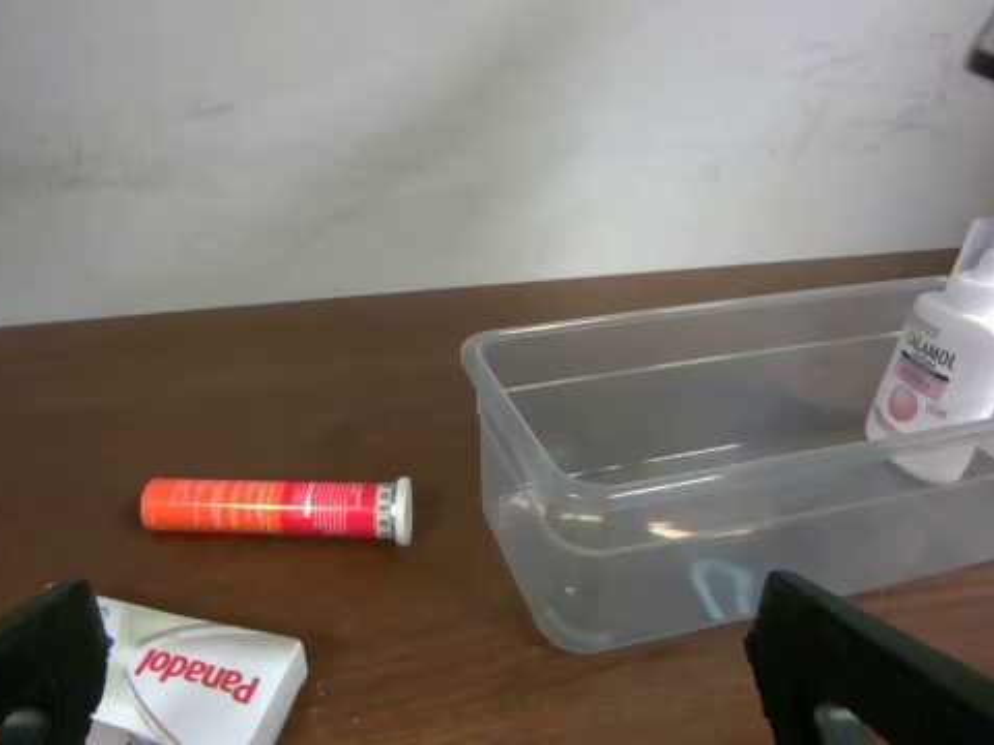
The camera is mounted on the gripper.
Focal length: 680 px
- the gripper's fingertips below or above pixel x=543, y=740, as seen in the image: above
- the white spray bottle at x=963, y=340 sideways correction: right 28.1 cm
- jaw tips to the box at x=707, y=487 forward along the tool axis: 13.3 cm
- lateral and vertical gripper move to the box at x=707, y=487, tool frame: right 10.1 cm, down 7.3 cm
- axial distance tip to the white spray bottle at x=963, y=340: 25.6 cm
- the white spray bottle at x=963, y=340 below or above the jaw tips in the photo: above
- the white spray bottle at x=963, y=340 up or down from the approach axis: down
